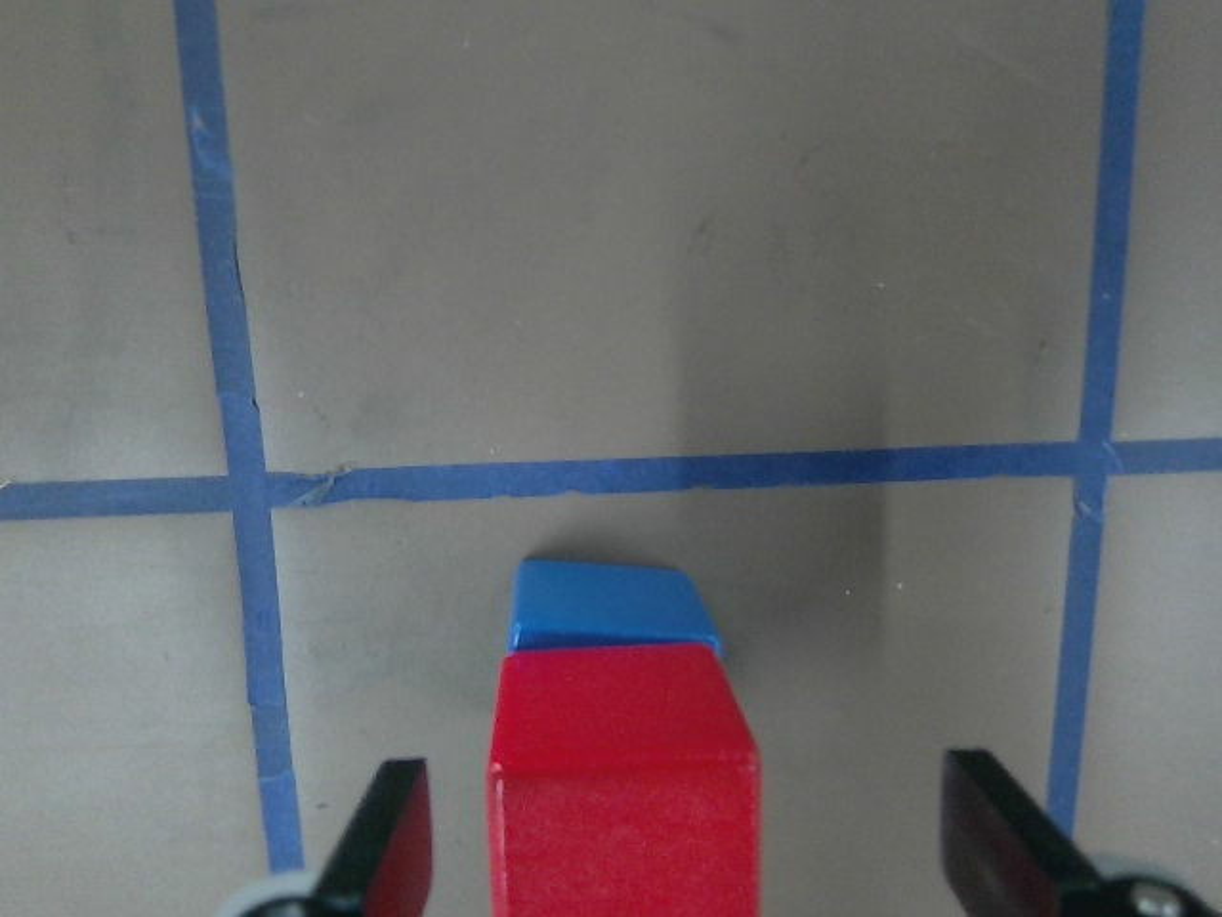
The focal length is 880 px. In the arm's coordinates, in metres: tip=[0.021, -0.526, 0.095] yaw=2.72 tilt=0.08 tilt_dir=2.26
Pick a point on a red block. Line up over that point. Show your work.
Red block: at (625, 759)
Where the gripper would land: (682, 784)
Offset right in the image ≈ -0.011 m
Offset up in the image ≈ 0.005 m
Image right, in the arm's axes = (cos(yaw), sin(yaw)) = (cos(2.72), sin(2.72)) = (-0.912, 0.409)
Image up, in the arm's axes = (-sin(yaw), cos(yaw)) = (-0.409, -0.912)
Move = offset right × image right + offset up × image up = -0.011 × (-0.912, 0.409) + 0.005 × (-0.409, -0.912) = (0.008, -0.009) m
New position = tip + move = (0.021, -0.526) + (0.008, -0.009) = (0.029, -0.535) m
Distance to move = √(0.008² + (-0.009)²) = 0.012 m
Lined up before moving (within 0.02 m)? 0.012 < 0.02, so yes
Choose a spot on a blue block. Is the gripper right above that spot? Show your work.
Blue block: at (566, 602)
Where the gripper would land: (682, 784)
Offset right in the image ≈ -0.020 m
Offset up in the image ≈ 0.016 m
Image right, in the arm's axes = (cos(yaw), sin(yaw)) = (cos(2.72), sin(2.72)) = (-0.912, 0.409)
Image up, in the arm's axes = (-sin(yaw), cos(yaw)) = (-0.409, -0.912)
Move = offset right × image right + offset up × image up = -0.020 × (-0.912, 0.409) + 0.016 × (-0.409, -0.912) = (0.012, -0.023) m
New position = tip + move = (0.021, -0.526) + (0.012, -0.023) = (0.033, -0.549) m
Distance to move = √(0.012² + (-0.023)²) = 0.026 m
Lined up (within 0.02 m)? 0.026 ≥ 0.02, so no
